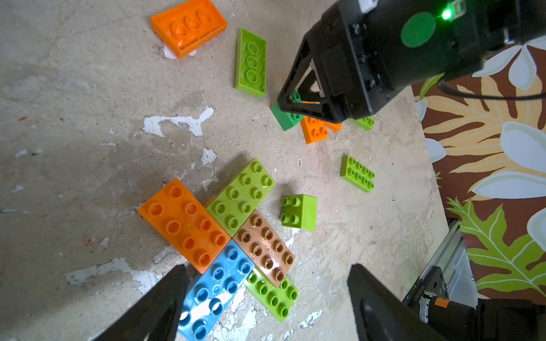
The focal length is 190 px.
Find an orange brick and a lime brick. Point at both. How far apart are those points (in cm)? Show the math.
Orange brick: pixel (173, 211), depth ≈ 13.8 cm
Lime brick: pixel (241, 195), depth ≈ 16.9 cm
Difference in the image plane ≈ 4.5 cm
Depth difference = 16.9 − 13.8 = 3.1 cm
Total distance = √(difference in the image plane² + depth difference²) = √(4.5² + 3.1²) = 5.5 cm
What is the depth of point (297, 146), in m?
0.240
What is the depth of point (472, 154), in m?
0.468
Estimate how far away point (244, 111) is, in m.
0.205
